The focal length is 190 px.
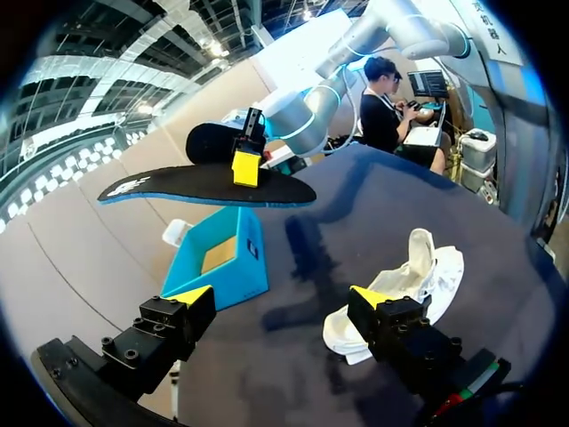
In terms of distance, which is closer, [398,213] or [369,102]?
[398,213]

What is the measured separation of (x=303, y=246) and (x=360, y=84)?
68.18 inches

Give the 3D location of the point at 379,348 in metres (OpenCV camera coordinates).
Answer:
(0.044, 0.059, 0.062)

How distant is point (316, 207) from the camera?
26.11 inches

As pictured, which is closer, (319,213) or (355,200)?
(355,200)

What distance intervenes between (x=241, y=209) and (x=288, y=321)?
39.4 centimetres

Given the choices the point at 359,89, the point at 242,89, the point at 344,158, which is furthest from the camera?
the point at 242,89

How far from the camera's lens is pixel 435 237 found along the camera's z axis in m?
0.33

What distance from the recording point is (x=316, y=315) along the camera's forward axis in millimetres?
354

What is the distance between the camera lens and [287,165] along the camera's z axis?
1.81 m

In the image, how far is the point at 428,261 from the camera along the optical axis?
0.19 metres

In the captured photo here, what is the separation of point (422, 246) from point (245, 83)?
7.748ft

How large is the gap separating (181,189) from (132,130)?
274.96 inches

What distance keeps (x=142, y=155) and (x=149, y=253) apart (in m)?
1.30

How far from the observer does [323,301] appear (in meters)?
0.37

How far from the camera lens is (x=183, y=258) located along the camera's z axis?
0.64 metres

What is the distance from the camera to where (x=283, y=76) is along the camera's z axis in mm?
1537

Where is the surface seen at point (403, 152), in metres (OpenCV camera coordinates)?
(0.808, -0.438, 1.018)

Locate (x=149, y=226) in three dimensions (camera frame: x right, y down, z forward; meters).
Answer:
(-1.596, 0.101, 1.854)

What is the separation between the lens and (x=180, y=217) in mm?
2330

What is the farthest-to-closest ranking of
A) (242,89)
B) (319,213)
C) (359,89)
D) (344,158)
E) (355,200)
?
(242,89) → (359,89) → (344,158) → (319,213) → (355,200)

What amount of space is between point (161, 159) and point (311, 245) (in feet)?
8.24
